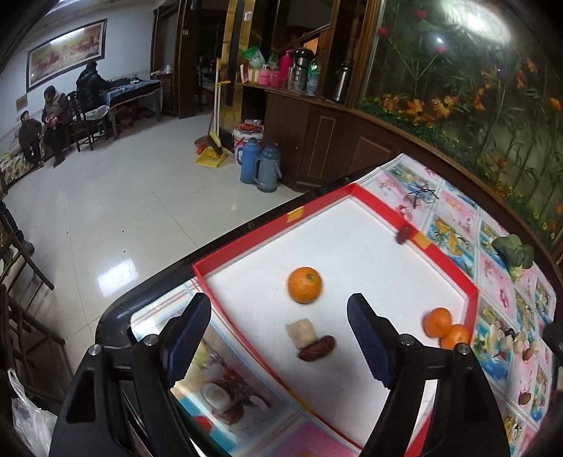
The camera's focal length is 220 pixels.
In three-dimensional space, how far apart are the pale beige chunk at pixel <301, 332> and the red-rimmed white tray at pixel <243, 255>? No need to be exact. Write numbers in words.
ninety-seven millimetres

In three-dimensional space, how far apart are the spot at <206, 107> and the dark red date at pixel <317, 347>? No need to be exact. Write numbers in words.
four thousand one hundred twenty-one millimetres

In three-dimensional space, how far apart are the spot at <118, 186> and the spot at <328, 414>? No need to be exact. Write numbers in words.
two thousand one hundred seventeen millimetres

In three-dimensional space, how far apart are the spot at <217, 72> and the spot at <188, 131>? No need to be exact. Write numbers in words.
one thousand two hundred fifty-eight millimetres

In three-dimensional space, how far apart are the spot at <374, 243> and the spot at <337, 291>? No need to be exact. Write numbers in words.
one hundred millimetres

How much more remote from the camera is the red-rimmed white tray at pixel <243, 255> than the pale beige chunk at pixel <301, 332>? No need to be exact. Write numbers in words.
fifty-eight millimetres

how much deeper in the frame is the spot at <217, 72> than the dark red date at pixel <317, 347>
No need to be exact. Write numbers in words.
one thousand two hundred twenty-one millimetres

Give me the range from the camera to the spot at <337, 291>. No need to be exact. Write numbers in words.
two hundred seven millimetres

